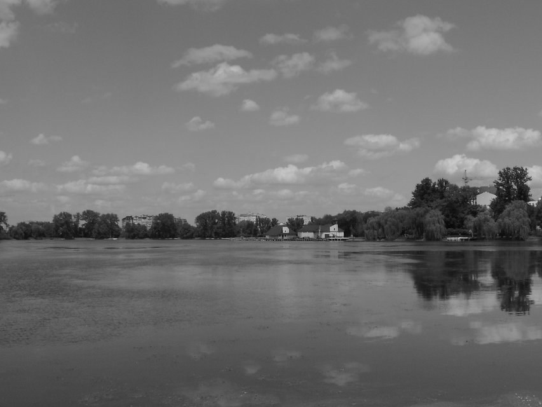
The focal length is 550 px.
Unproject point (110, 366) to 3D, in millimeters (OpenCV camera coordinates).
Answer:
(-2818, 2859, 9606)

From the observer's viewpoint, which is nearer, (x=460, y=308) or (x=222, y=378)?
(x=222, y=378)

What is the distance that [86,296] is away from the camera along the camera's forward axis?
799 inches

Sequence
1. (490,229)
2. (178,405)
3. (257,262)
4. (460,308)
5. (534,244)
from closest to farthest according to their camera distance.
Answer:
(178,405) → (460,308) → (257,262) → (534,244) → (490,229)

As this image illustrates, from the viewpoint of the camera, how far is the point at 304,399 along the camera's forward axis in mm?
7461

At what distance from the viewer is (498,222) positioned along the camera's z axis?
76832mm

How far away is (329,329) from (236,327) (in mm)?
2271

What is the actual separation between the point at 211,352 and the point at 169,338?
6.14ft

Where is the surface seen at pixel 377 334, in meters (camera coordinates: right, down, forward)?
(2.33, 2.85, 11.94)

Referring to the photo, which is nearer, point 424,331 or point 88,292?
point 424,331

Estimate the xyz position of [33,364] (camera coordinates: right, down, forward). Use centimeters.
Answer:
(-428, 290, 990)

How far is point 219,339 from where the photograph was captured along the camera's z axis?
38.9 feet

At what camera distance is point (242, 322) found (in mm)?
13853

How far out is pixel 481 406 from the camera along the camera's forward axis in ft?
23.1

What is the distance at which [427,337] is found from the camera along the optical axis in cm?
1148

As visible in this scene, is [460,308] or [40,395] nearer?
[40,395]

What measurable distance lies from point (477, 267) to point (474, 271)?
2.82 meters

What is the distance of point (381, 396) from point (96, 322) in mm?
9162

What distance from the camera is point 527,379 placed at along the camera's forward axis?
817 centimetres

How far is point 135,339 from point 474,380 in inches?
278

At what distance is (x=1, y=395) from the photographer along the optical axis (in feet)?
26.3

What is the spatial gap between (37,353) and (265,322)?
5.45 meters

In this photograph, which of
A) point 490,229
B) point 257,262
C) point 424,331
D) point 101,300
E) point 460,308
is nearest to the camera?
point 424,331
